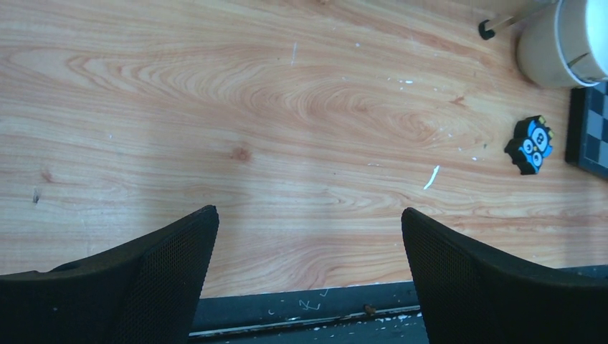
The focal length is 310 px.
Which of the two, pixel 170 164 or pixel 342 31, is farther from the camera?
pixel 342 31

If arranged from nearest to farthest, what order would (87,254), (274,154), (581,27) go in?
(87,254) → (274,154) → (581,27)

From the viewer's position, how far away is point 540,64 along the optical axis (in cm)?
37.2

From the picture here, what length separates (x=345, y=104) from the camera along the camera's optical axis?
0.978ft

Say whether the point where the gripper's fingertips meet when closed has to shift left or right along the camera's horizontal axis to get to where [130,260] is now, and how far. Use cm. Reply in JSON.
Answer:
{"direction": "left", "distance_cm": 4.7}

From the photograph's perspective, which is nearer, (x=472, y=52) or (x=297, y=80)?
(x=297, y=80)

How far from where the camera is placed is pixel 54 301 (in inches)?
2.20

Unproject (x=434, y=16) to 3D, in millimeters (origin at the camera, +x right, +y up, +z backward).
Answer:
(142, 181, -350)

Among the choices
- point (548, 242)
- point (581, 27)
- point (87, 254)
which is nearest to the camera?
point (87, 254)

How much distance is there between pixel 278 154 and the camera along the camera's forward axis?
269mm

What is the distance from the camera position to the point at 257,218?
0.260 m

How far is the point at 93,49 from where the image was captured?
0.218m

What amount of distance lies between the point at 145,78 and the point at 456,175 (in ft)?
1.065

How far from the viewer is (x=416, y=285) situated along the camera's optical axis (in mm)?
128

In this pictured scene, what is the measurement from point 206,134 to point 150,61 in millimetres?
67

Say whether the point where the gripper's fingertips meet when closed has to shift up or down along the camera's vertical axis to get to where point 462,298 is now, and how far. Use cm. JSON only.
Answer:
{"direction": "down", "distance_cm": 1.8}

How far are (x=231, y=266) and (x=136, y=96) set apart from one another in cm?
14.9

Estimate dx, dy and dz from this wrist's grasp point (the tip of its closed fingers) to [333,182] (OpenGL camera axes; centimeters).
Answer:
(2.3, 1.2, -14.0)

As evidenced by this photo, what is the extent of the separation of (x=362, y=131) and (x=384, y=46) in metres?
0.096

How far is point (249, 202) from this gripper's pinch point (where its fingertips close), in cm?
11.9

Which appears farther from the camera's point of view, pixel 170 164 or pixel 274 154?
pixel 274 154

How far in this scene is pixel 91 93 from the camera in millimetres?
216

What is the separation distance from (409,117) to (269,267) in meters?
0.209

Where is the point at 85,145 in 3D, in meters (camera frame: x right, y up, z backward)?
(-0.156, 0.020, -0.213)

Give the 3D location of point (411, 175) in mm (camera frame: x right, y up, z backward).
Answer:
(108, -1, -327)

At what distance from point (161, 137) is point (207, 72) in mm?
64

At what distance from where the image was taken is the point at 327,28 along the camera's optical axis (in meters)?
0.294
